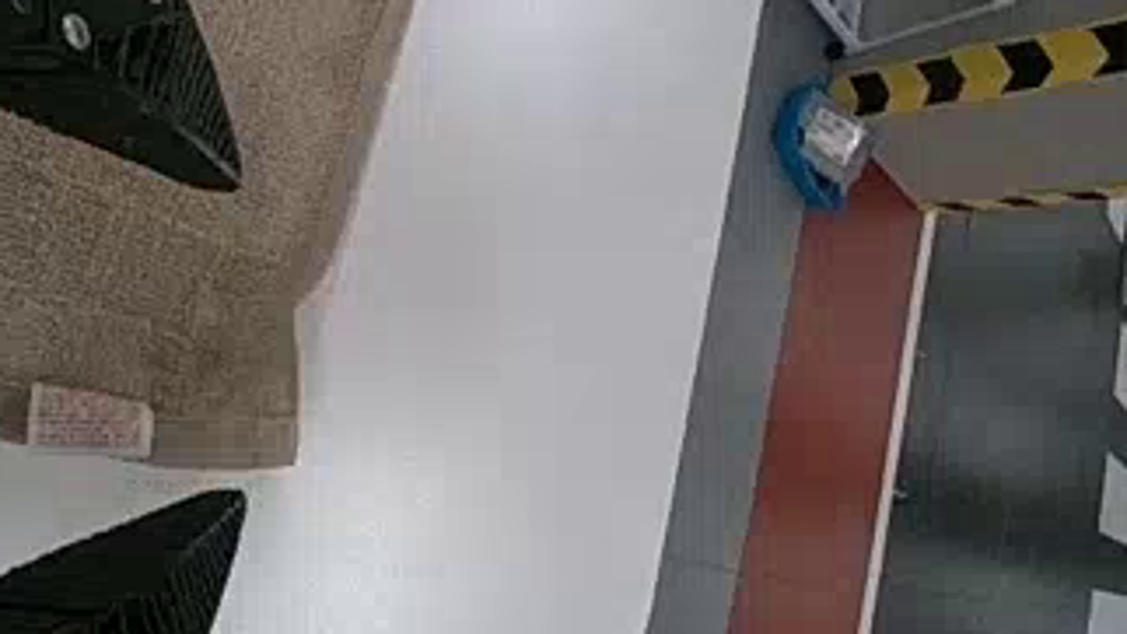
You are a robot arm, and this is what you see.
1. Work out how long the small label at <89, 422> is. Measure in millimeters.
32 millimeters.
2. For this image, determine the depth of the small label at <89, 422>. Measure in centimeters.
20.1 centimeters.
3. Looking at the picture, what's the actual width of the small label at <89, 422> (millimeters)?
16 millimeters.
